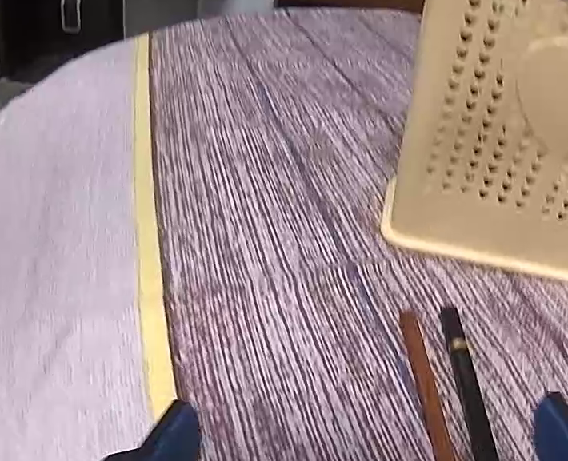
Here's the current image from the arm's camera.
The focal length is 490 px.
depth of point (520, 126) 180mm.
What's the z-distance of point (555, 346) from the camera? 188mm.
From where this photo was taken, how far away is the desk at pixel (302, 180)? 275mm.
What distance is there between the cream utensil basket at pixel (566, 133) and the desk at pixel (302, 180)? 146mm.
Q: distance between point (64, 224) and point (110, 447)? 129mm.
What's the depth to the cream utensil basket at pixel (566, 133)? 172mm.
